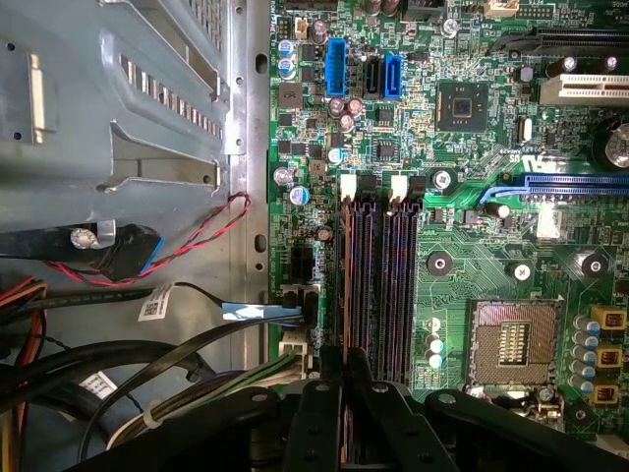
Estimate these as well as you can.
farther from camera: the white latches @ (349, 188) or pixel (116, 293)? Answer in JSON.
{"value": "pixel (116, 293)"}
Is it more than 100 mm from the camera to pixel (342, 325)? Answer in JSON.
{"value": true}
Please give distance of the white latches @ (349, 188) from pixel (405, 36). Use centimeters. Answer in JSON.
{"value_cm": 7}
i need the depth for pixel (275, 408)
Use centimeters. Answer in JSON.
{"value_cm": 10}
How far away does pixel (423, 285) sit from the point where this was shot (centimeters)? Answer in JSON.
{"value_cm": 18}
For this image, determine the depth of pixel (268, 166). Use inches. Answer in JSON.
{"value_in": 7}
